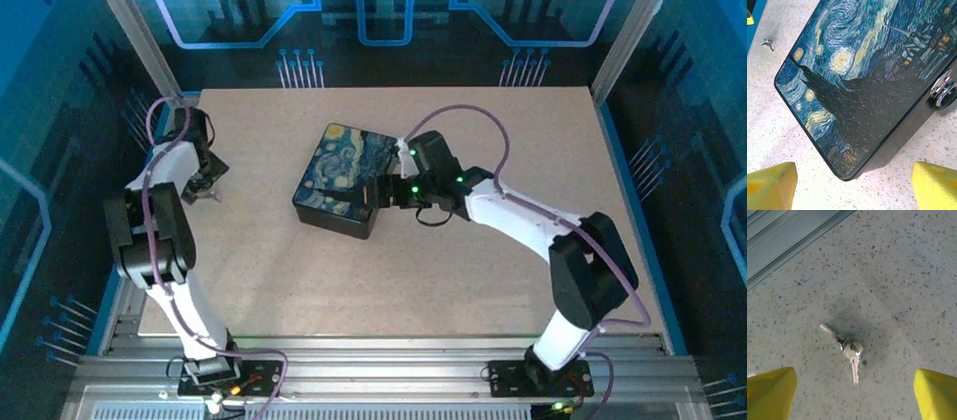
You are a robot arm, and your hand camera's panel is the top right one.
Is the padlock located at column 945, row 91 higher or lower than the gripper's aim point in the wrist camera, and by what distance? Reply in plain English.
=> 2cm up in the wrist view.
Is the black box located at column 855, row 65 higher or lower than the gripper's aim point in the wrist camera, and by what distance? Reply in plain English.
=> 3cm up in the wrist view.
how to center the jaws on the key located at column 767, row 43? left or right, up or down, how much
Reply in plain English.
=> The move is 21cm to the left and 3cm up.
Tool tip moves 60cm along its heading. Still short of the key located at column 767, row 43 afterwards? Yes or no?
=> no
Ignoring left-right and up-down, how far ahead of the fingers along the gripper's axis is the padlock located at column 945, row 91? Reply in plain English.
=> Looks like 7cm.
how far left-right is the padlock located at column 945, row 91 relative to the hand
Reply in plain English.
=> 8cm to the right, roughly.
